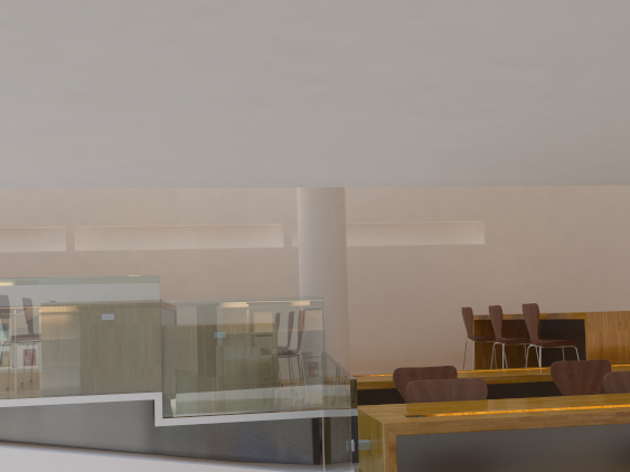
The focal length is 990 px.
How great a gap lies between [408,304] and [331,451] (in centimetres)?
527

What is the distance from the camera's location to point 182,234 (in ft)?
34.9

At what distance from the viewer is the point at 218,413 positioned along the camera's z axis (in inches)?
261

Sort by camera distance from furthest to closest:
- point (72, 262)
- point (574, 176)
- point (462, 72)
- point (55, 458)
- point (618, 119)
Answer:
point (72, 262), point (55, 458), point (574, 176), point (618, 119), point (462, 72)

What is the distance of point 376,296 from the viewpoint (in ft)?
34.7

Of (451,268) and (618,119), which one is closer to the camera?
(618,119)

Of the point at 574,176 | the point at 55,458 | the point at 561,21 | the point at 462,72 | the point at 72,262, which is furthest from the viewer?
the point at 72,262

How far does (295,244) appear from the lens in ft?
35.3

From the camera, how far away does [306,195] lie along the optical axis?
873 centimetres

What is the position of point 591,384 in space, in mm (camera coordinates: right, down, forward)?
(1679, 901, 5907)

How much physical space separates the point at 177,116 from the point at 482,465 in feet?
9.27

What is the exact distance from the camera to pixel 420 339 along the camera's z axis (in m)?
10.6

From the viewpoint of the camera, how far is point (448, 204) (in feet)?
35.3

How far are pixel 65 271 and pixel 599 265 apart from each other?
572 centimetres

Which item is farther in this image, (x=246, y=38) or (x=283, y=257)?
(x=283, y=257)

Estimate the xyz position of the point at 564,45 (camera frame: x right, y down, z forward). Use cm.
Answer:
(22, -17, 88)

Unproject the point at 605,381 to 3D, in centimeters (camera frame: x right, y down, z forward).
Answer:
(140, 70, 466)

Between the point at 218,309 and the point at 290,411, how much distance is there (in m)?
0.85

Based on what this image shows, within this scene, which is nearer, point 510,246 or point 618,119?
point 618,119

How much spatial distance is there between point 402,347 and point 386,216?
55.7 inches

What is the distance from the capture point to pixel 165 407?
6.58 metres

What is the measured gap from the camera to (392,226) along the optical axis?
10.9 meters

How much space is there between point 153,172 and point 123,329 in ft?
16.8
